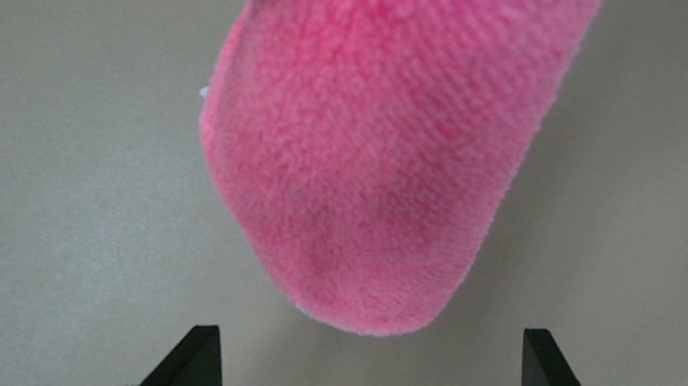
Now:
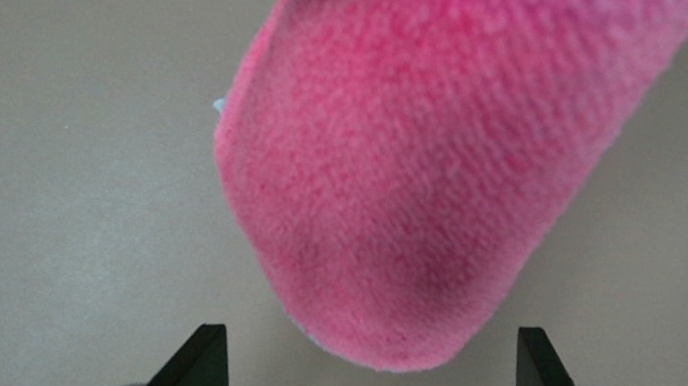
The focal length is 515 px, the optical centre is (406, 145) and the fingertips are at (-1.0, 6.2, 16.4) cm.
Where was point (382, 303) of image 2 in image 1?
[354, 268]
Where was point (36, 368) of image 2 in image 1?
[52, 351]
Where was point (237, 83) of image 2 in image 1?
[217, 71]
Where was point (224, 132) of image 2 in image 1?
[207, 118]
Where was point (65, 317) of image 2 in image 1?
[77, 302]
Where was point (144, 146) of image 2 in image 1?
[145, 136]
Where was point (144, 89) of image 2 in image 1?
[142, 81]
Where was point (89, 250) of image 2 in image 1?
[96, 238]
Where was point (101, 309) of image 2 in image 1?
[110, 294]
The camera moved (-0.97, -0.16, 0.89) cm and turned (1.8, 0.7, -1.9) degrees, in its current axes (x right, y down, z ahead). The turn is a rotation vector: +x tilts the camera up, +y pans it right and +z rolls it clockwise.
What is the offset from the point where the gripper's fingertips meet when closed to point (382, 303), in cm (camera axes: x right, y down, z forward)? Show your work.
Same point in image 1: (354, 268)
Lens distortion: small
With the camera's turn undone = (354, 268) rotated by (-1.8, -0.7, 1.9) degrees = (343, 283)
Shift in x = 343 - 382 = -39 px
Pixels from centre = 343 - 406 = -63 px
Depth = (focal length × move right - pixels from centre × move ahead) / shift = (515 × (-0.97) - (-63) × 0.89) / (-39) = (-499.55 - (-56.07)) / (-39) = -443.48 / (-39) = 11.4 cm
Right of the camera = (x - centre x) × depth / focal length = (382 - 406) × 11.4 / 515 = -0.5 cm
Down from the camera = (y - centre y) × depth / focal length = (303 - 145) × 11.4 / 515 = 3.5 cm
Offset = (right, down, depth) - fingertips = (-0.5, 3.5, 11.4) - (-1.0, 6.2, 16.4) = (0.5, -2.7, -5.0) cm
Between the fingers? no
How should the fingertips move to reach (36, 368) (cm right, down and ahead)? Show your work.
Same point in image 1: (52, 351)
Lens distortion: small
With the camera's turn undone = (52, 351) rotated by (-1.8, -0.7, 1.9) degrees = (31, 360)
Shift in y = 360 - 368 = -8 px, too small to triangulate
Depth ≈ 29.1 cm
Right of the camera ≈ -21.2 cm
Down from the camera ≈ 12.7 cm
Offset = (right, down, depth) - fingertips = (-21.2, 12.7, 29.1) - (-1.0, 6.2, 16.4) = (-20.2, 6.5, 12.7) cm
Between the fingers? no
